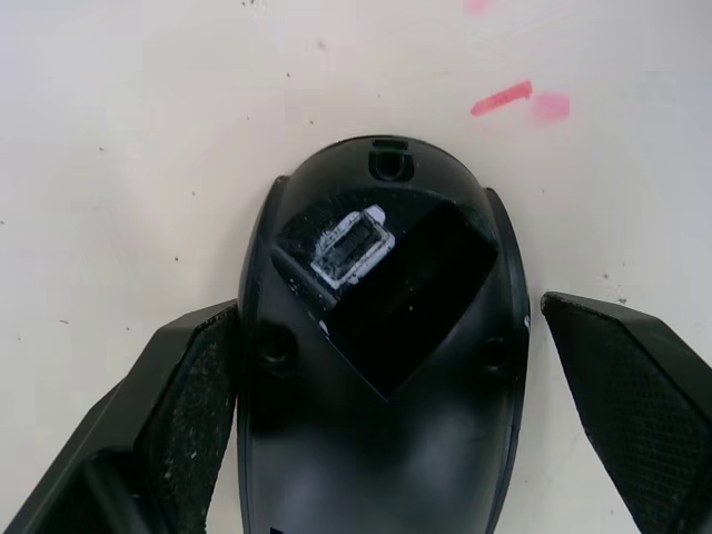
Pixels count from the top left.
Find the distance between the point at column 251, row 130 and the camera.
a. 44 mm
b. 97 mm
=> b
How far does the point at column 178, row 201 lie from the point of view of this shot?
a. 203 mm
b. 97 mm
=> b
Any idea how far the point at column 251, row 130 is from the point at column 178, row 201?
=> 23 mm
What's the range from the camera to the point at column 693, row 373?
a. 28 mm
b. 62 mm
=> b
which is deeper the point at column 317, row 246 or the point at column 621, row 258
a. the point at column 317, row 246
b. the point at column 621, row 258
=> b
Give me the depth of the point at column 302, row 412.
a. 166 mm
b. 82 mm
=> b
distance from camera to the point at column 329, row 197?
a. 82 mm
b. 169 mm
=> a
